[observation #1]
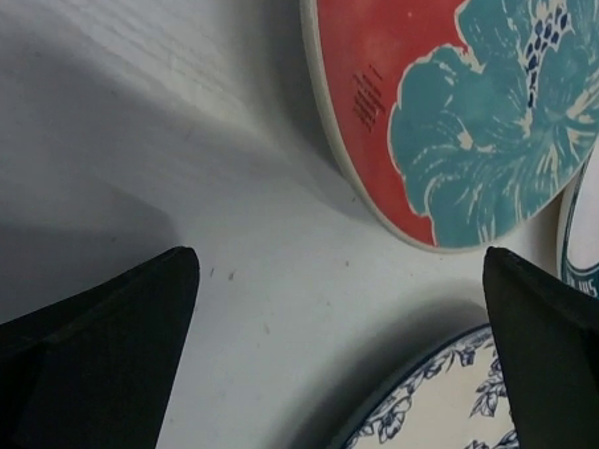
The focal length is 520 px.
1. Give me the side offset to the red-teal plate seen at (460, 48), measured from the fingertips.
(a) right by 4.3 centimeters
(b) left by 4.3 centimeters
a
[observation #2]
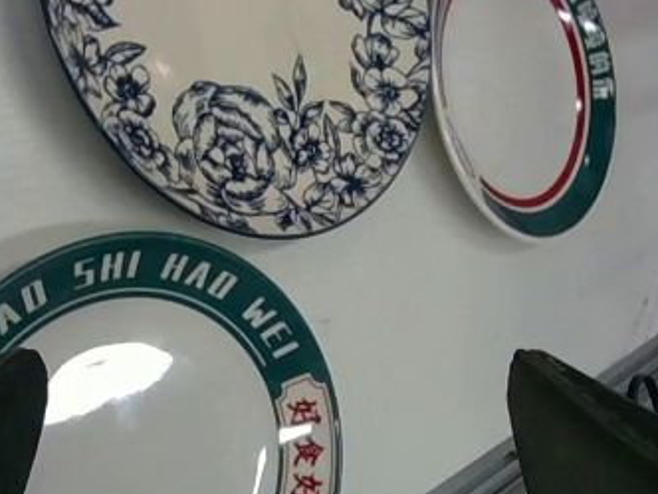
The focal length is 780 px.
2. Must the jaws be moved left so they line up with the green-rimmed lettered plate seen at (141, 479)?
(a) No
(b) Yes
b
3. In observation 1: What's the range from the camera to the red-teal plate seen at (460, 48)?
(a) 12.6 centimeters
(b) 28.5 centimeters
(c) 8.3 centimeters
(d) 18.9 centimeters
d
